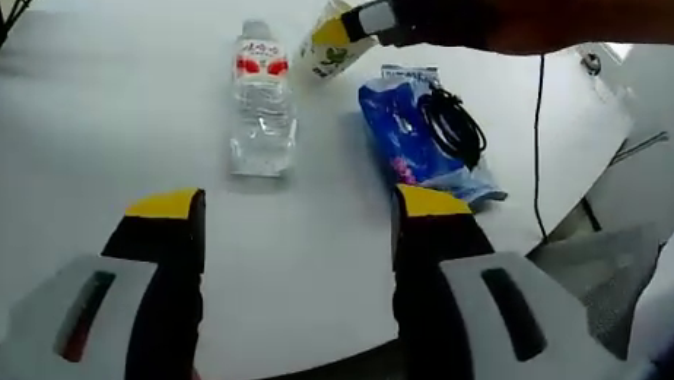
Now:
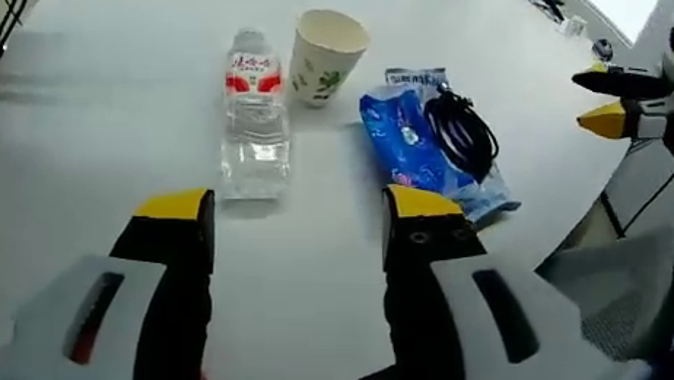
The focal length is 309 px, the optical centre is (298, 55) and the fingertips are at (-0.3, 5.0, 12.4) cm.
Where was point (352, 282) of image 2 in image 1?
[350, 259]
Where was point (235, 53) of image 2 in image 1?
[244, 39]
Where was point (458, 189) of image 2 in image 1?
[448, 174]
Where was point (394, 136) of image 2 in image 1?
[390, 125]
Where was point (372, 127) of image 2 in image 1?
[370, 116]
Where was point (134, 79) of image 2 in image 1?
[143, 61]
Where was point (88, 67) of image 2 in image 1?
[97, 47]
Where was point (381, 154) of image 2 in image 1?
[378, 139]
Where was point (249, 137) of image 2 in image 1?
[260, 113]
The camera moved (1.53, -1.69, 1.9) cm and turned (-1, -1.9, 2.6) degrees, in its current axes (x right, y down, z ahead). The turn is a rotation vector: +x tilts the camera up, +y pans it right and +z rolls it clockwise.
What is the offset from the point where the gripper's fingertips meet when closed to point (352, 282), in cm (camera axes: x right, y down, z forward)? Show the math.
In image 1: (350, 259)
Lens distortion: too large to triangulate
Depth ≈ 18.3 cm
Right of the camera ≈ 4.0 cm
Down from the camera ≈ 17.0 cm
Offset = (right, down, depth) - fingertips = (4.0, 17.0, 18.3) - (-0.3, 5.0, 12.4) = (4.3, 12.0, 5.9) cm
Between the fingers? no
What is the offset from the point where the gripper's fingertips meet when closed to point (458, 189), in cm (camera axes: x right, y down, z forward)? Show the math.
In image 1: (448, 174)
Lens distortion: too large to triangulate
Depth ≈ 21.9 cm
Right of the camera ≈ 13.6 cm
Down from the camera ≈ 11.4 cm
Offset = (right, down, depth) - fingertips = (13.6, 11.4, 21.9) - (-0.3, 5.0, 12.4) = (13.9, 6.4, 9.5) cm
Between the fingers? no
